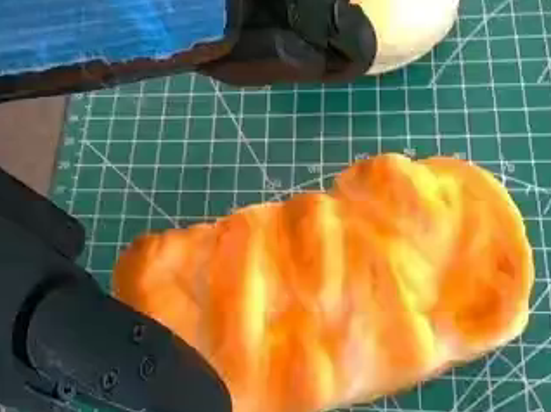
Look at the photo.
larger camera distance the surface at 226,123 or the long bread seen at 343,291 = The surface at 226,123.
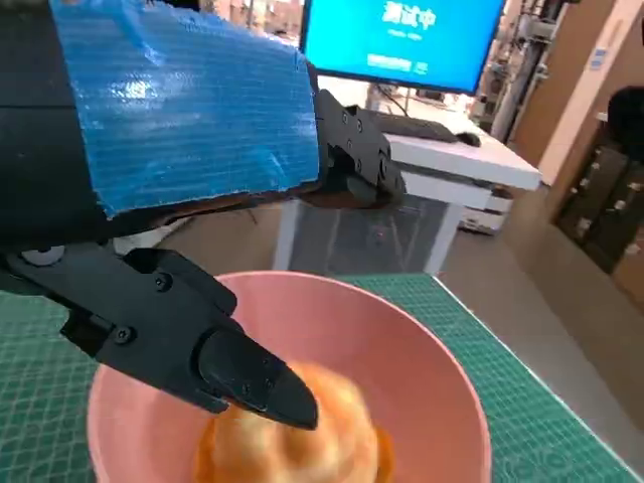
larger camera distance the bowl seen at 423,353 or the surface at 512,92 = The surface at 512,92.
